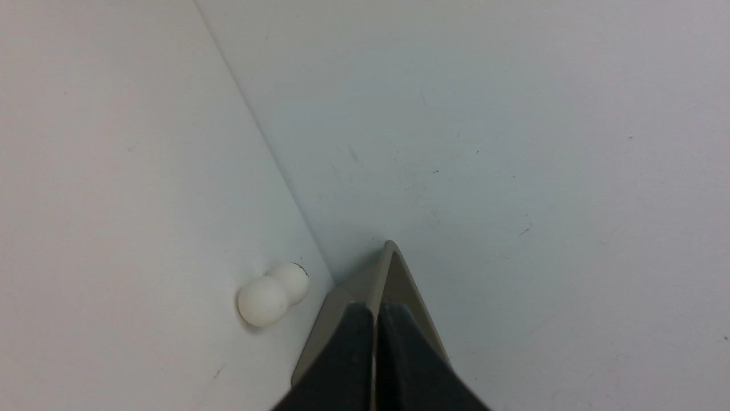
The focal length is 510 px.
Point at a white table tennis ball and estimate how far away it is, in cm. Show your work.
Position in the image: (287, 273)
Endpoints: (280, 265), (304, 297)
Apparent size = sqrt((304 - 280)**2 + (297 - 265)**2) = 40 px
Physical size ~ 3.6 cm
Distance = focal length * physical size / apparent size = 510 * 3.6 / 40 = 45.9 cm
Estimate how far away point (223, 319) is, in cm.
39.7
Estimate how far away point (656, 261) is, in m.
0.562
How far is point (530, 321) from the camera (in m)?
0.617
